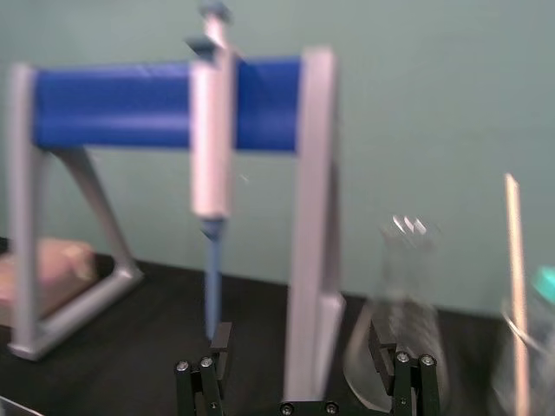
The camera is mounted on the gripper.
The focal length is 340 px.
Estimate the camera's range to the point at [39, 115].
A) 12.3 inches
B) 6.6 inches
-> A
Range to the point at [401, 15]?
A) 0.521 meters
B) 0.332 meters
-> A
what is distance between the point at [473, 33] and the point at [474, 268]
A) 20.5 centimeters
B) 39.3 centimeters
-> B
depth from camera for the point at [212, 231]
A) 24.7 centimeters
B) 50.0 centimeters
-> A
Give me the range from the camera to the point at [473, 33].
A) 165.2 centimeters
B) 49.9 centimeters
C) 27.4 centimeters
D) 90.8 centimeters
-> B
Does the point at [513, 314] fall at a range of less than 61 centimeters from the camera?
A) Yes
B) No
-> A
